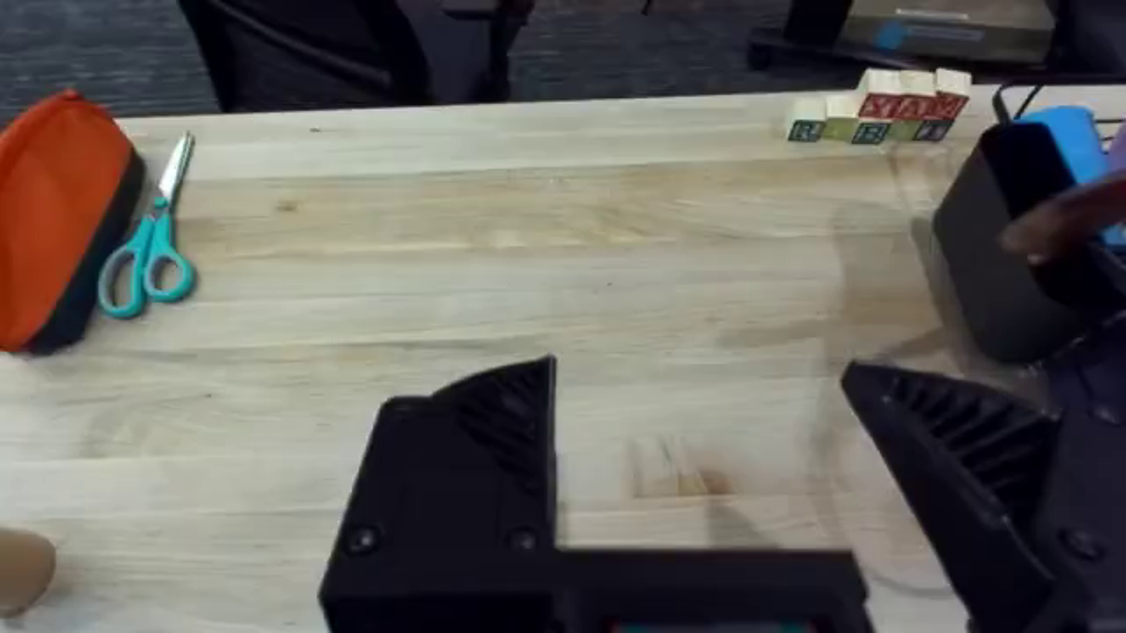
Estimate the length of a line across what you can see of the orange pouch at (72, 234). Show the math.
Actual span ≈ 22.6 cm
Edge pixels: (72, 92), (72, 341)
Span in the image = 341 − 92 = 249 px
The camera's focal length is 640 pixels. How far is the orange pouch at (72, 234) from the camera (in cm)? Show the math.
Distance from the camera = focal length × actual span ÷ span in the image = 640 × 22.6 ÷ 249 = 58.1 cm
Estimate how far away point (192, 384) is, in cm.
52.9
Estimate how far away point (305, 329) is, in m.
0.550
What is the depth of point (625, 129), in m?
0.645
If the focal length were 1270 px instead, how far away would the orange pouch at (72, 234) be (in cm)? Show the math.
Distance from the camera = focal length × actual span ÷ span in the image = 1270 × 22.6 ÷ 249 = 115.3 cm
